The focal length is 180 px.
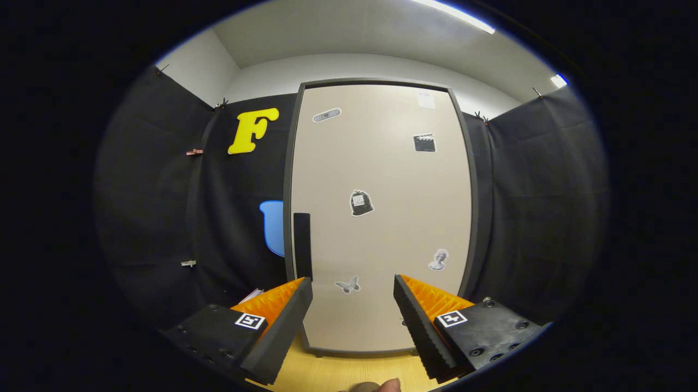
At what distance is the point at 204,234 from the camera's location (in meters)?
0.65

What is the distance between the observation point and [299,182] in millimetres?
318

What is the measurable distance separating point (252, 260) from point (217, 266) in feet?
0.72

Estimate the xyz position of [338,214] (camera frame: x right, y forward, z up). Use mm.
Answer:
(-26, 319, -23)

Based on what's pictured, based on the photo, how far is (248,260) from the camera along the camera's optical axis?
27.50 inches

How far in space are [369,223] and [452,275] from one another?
0.23 m

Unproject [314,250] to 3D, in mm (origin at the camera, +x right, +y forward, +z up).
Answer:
(-73, 318, -101)

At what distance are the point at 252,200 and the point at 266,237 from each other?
20.3 centimetres

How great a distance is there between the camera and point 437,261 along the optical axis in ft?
1.03

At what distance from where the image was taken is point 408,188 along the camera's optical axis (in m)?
0.32

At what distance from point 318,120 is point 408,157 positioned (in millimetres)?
198

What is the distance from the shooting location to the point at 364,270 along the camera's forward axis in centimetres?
31.9

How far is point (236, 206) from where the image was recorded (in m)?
0.72

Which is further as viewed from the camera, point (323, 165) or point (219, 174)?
point (219, 174)

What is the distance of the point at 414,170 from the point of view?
0.32 m

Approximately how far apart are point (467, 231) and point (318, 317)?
390 millimetres

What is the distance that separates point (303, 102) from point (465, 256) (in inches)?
20.53

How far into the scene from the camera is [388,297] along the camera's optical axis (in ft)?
1.05

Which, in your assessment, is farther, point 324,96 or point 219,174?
point 219,174

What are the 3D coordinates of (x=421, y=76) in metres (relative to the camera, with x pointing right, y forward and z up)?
(0.515, 0.946, 1.104)
